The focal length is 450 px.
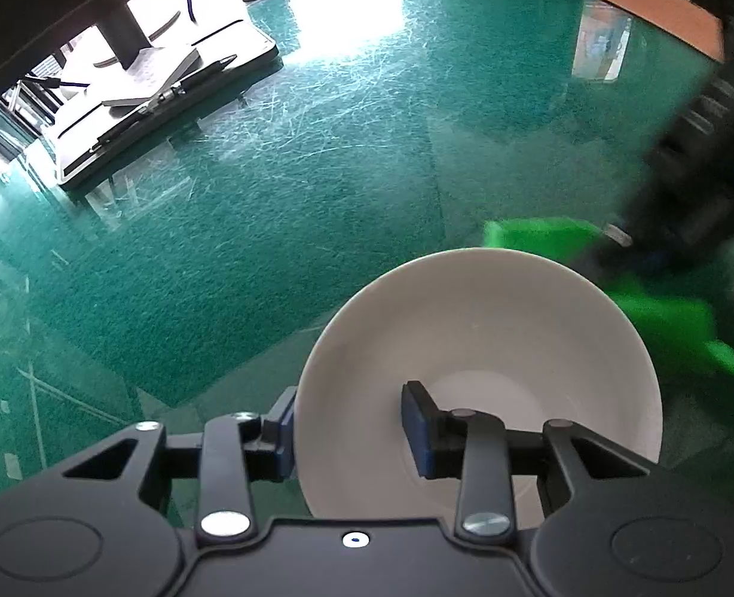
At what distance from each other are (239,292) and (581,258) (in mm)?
167

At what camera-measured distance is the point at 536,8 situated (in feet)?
1.07

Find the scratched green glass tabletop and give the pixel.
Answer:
[290, 163]

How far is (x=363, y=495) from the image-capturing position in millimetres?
121

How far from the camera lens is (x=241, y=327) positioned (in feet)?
0.72

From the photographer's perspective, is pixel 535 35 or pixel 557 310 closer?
pixel 557 310

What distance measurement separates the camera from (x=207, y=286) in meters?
0.23

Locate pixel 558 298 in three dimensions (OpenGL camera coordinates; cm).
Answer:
(5.9, 0.0, -12.8)

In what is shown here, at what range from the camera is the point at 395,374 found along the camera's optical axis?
0.14 meters

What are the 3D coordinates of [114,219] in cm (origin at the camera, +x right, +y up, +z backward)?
(-18.4, 5.7, -28.3)

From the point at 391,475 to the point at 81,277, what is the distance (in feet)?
0.83

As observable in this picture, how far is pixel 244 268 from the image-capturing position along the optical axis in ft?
0.77

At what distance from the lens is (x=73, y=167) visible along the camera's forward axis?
0.32 meters

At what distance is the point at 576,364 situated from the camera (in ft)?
0.42

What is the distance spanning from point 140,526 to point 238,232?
0.21 m

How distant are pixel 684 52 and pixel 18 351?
0.59 m

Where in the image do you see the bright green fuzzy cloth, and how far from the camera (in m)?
(667,316), 0.138 m

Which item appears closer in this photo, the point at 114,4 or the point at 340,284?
the point at 340,284

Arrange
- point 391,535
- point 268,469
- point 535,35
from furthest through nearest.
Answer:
point 535,35
point 268,469
point 391,535

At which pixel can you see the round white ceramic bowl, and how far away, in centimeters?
[494, 330], 13.8 centimeters
